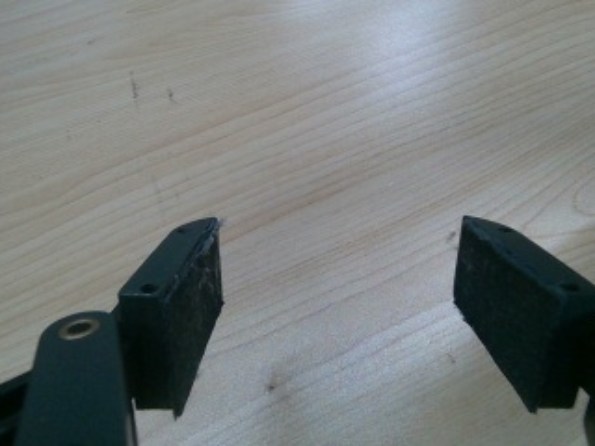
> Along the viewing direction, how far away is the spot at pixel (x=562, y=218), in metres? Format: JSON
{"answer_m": 0.169}
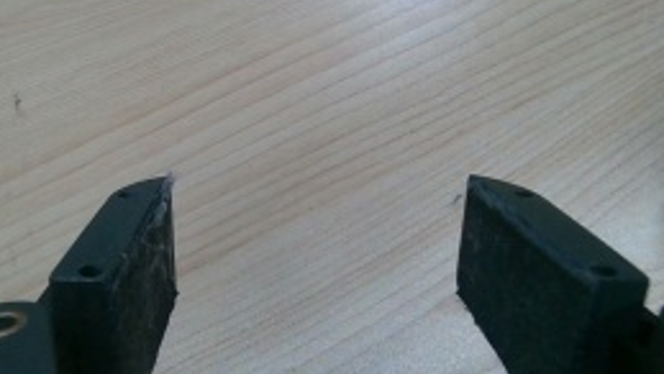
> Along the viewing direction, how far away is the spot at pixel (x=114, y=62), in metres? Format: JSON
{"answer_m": 0.235}
